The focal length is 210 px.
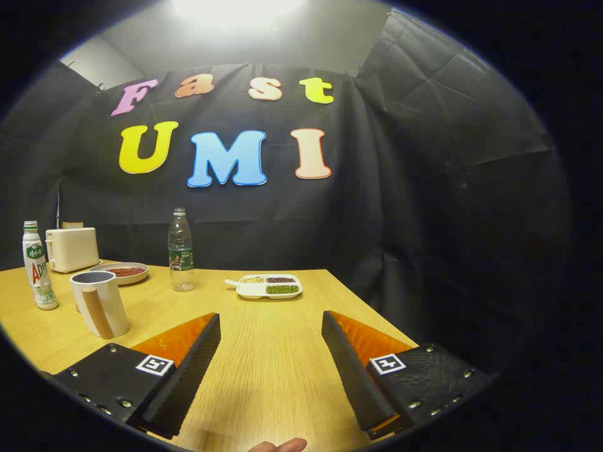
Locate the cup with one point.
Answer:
(98, 304)

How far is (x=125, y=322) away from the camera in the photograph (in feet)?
0.643

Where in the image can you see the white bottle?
[38, 267]

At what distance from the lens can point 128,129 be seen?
667 millimetres

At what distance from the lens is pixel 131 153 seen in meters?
0.683

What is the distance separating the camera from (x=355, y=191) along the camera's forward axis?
92.8 centimetres

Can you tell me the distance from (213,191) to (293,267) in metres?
0.508

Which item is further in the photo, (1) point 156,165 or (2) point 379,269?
(2) point 379,269

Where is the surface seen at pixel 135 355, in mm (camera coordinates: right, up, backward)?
(-73, -69, -51)

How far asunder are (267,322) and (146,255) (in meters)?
0.727

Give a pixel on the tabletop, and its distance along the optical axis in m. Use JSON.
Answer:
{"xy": [269, 351], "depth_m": 0.222}

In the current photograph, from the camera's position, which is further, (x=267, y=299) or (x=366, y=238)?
(x=366, y=238)

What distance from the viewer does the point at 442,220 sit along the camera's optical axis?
0.659 m

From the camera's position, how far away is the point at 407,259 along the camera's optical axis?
2.610ft

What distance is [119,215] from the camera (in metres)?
0.663

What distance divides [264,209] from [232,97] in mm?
721

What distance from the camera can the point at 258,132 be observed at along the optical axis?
2.831 ft

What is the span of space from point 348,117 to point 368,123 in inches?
4.36

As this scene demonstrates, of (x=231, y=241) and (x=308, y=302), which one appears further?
(x=231, y=241)

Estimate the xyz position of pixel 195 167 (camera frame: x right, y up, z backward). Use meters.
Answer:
(-0.452, 0.298, -0.782)
